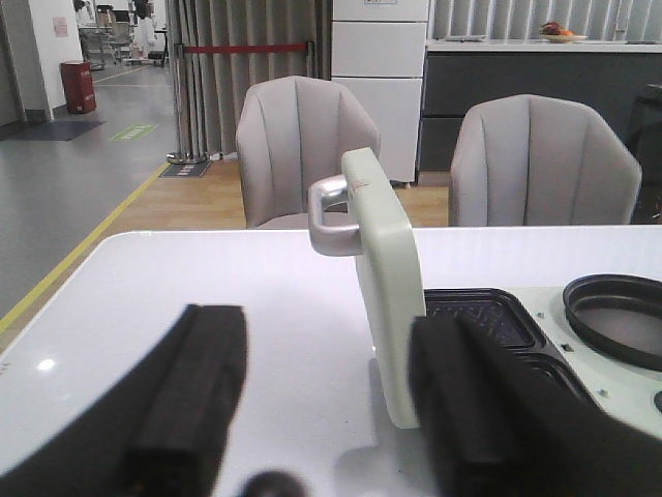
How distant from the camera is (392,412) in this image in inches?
14.74

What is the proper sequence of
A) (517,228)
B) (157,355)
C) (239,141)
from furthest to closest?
1. (239,141)
2. (517,228)
3. (157,355)

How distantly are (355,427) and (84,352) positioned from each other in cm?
33.7

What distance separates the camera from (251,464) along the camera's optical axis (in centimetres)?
45.5

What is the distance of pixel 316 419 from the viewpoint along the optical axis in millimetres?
503

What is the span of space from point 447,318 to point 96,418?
0.071 meters

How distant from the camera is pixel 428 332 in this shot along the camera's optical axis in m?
0.108

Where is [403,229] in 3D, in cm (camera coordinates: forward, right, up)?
(32.9, 4.7, -0.3)

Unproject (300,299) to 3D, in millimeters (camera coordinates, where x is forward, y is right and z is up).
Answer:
(709, -44, -104)

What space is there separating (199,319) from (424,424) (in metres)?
0.051

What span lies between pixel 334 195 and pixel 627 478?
0.401 metres

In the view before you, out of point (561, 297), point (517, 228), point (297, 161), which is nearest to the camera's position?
point (561, 297)

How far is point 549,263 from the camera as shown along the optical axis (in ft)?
2.655

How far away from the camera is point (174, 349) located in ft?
0.318

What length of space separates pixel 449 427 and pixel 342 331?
0.563 m

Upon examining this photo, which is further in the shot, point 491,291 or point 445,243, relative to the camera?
point 445,243

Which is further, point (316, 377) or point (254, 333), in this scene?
point (254, 333)

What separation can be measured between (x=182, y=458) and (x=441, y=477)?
4.4 cm

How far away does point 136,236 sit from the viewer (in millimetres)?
902

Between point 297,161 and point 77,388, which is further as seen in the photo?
point 297,161

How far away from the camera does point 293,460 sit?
1.504 feet

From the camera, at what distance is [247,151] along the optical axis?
1.603 m

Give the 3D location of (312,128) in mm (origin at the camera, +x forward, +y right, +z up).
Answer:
(1743, -65, 331)
